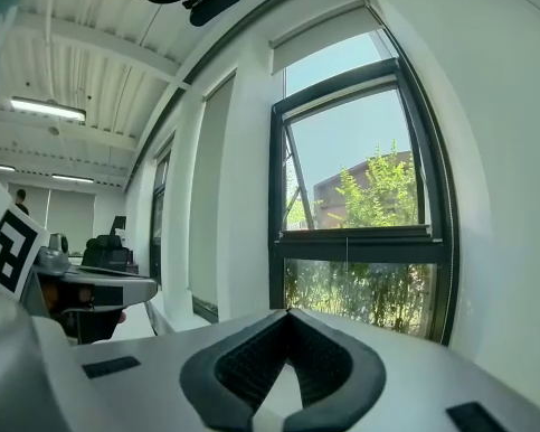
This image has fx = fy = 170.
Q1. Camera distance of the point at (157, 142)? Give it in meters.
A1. 2.303 m

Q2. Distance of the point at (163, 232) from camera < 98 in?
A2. yes

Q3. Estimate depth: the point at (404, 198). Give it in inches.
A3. 22.4 in

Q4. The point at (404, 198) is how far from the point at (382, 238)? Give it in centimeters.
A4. 21.7 cm

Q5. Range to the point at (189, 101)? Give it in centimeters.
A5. 144.7 cm

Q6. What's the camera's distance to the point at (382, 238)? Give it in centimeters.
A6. 52.0 cm

